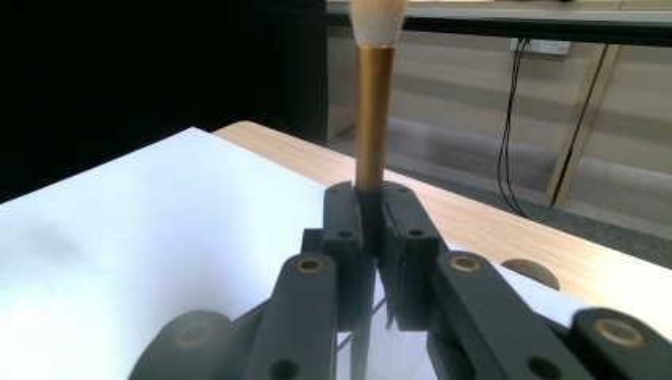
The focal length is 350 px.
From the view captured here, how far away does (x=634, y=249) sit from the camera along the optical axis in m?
1.203

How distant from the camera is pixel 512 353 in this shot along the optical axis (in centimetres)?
4.8

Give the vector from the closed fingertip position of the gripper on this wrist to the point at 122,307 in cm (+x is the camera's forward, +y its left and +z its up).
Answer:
(17.5, 18.7, -9.3)

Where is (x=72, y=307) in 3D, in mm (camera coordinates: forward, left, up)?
(292, 225, -101)

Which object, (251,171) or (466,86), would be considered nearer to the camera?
(251,171)

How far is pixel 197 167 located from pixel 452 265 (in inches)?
18.28

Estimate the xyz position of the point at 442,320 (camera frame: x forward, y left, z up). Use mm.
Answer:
(72, -23, -28)

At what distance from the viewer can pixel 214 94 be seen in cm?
138.6

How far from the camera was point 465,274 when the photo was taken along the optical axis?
0.066 meters

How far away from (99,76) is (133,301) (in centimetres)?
103.9

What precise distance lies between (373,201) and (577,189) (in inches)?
60.77

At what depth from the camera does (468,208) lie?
0.393 meters

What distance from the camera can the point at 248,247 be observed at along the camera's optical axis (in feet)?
1.103

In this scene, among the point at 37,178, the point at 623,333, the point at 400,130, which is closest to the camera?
the point at 623,333

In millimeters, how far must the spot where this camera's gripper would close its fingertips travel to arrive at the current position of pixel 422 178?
1617

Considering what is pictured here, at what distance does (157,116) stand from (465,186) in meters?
1.310

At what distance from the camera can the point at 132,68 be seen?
111.8cm

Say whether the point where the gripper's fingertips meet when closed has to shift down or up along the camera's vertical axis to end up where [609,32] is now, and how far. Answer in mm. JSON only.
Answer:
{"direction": "up", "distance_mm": 342}

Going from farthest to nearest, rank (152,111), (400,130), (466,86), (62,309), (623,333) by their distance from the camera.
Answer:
(400,130), (466,86), (152,111), (62,309), (623,333)

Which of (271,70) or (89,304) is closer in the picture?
(89,304)

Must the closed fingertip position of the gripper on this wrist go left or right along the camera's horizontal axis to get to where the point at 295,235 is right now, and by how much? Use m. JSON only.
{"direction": "left", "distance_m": 0.049}

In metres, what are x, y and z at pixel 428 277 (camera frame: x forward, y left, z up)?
(0.077, -0.021, -0.020)

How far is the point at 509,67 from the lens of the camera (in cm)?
120.3

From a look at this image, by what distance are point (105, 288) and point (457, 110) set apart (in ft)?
4.496

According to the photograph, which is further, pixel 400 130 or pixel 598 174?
pixel 400 130

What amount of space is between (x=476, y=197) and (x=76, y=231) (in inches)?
56.82

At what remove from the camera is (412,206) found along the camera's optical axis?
0.090 metres
